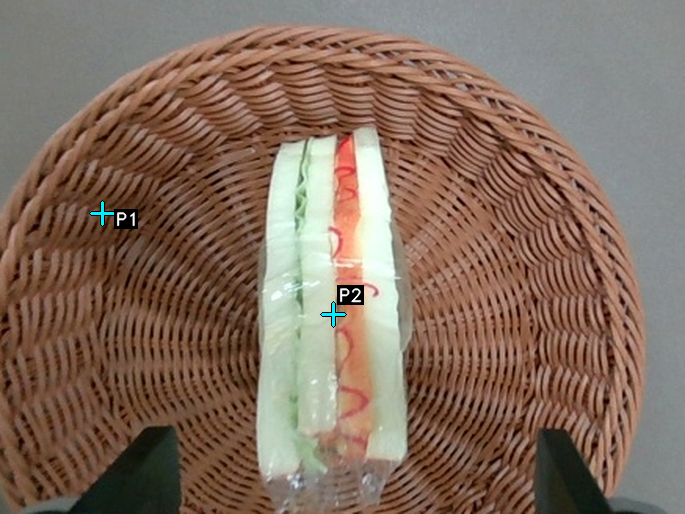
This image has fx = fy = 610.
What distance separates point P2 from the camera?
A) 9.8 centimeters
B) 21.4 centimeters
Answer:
B
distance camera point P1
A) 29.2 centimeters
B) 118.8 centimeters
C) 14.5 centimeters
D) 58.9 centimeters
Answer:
A
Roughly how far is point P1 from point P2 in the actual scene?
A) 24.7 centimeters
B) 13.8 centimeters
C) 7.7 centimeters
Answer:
B
